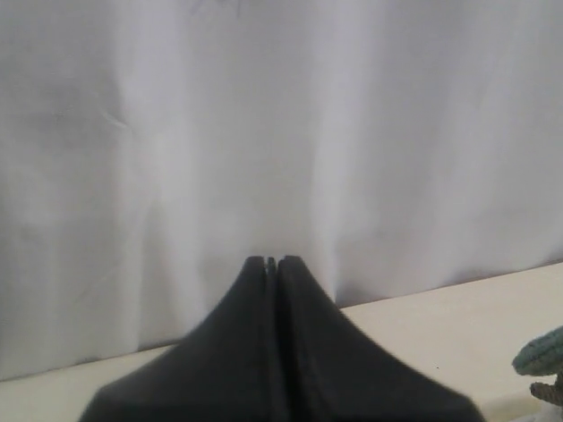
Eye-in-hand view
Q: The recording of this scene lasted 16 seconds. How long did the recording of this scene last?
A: The recording lasted 16 seconds.
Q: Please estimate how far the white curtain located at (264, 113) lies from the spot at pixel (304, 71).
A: 2.2 in
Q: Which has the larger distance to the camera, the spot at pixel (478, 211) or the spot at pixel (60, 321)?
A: the spot at pixel (478, 211)
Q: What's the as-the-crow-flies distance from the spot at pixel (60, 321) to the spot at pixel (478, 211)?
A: 20.7 in
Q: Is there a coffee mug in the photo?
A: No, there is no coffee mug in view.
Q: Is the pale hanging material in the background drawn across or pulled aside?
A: drawn across
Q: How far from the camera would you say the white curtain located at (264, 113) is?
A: 16.6 in
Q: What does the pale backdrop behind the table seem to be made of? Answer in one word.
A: Fabric
